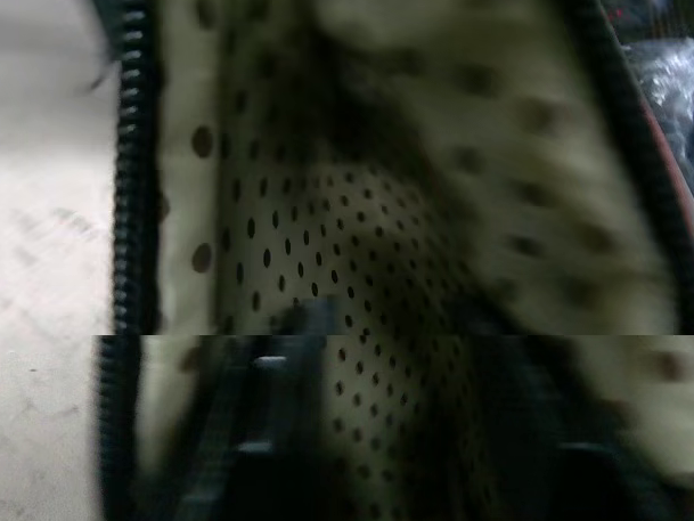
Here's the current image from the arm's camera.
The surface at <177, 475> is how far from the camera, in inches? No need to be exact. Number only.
2
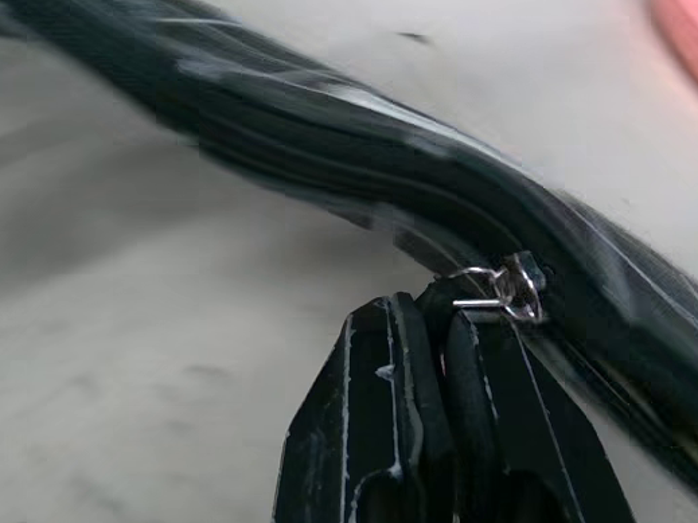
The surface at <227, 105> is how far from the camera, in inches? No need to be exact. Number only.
4
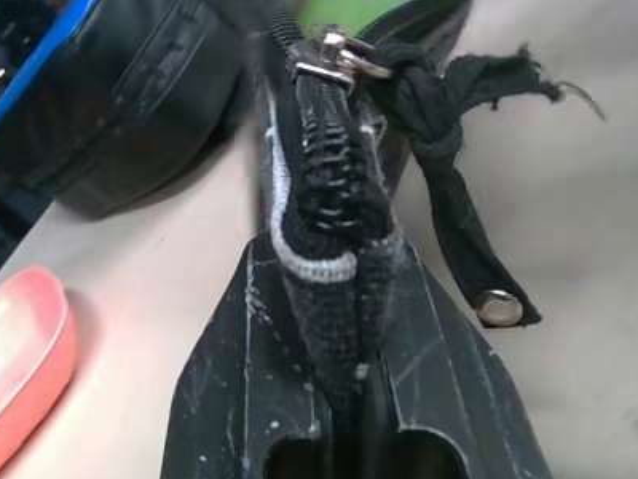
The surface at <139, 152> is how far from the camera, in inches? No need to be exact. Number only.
16
